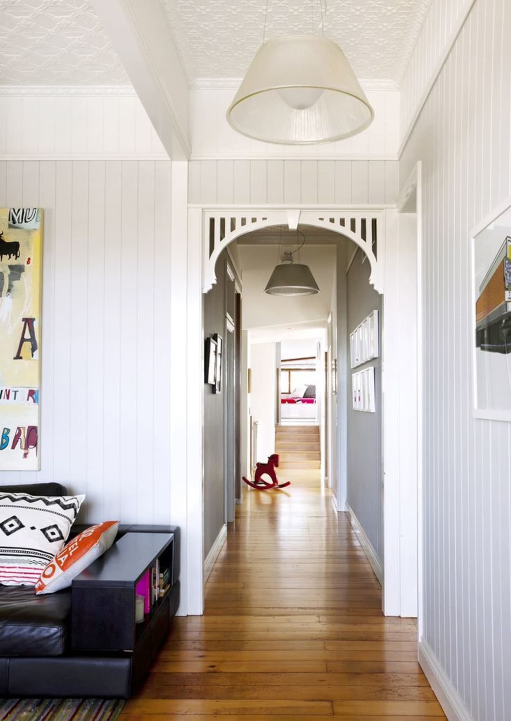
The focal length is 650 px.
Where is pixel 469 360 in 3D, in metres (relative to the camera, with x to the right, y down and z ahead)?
(0.76, 0.00, 2.30)

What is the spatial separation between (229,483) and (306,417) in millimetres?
12687

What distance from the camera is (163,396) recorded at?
3811 millimetres

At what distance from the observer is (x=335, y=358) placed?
7.67 metres

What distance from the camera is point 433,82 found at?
292 cm

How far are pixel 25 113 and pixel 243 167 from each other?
134cm

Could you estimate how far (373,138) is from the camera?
3.90m

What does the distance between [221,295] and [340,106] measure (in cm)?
341

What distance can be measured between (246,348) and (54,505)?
5691 millimetres

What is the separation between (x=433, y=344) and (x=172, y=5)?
1.98 metres

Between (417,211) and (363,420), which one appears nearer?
(417,211)

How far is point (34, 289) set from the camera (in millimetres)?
3793

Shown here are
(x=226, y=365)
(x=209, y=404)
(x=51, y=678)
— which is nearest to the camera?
(x=51, y=678)

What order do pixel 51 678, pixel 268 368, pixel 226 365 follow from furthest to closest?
1. pixel 268 368
2. pixel 226 365
3. pixel 51 678

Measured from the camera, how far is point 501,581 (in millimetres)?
1942

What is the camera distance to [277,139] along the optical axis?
95.3 inches

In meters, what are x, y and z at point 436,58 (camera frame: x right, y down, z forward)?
(0.80, -1.34, 2.87)

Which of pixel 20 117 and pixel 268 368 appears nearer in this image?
pixel 20 117

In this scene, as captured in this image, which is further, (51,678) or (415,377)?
(415,377)

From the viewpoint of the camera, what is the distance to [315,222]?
12.9 ft

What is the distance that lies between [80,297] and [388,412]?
6.38 ft

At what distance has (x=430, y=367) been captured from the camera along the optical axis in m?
2.94

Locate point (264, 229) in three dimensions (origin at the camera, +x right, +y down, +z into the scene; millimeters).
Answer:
(96, -1473, 7297)
